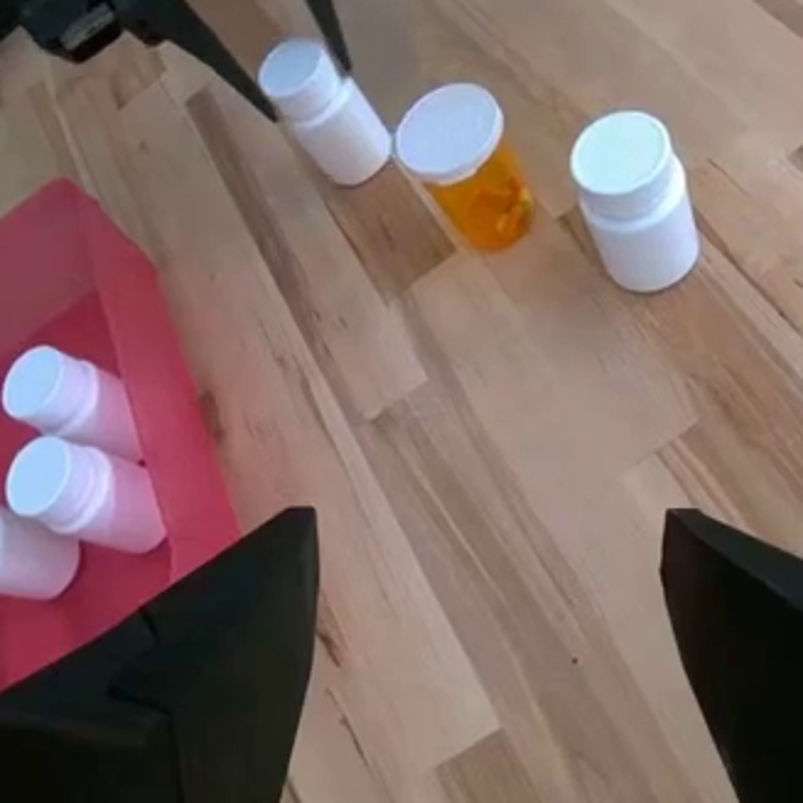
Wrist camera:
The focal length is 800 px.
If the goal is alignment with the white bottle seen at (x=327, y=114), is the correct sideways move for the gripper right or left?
left

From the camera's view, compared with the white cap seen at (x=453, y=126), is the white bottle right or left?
left

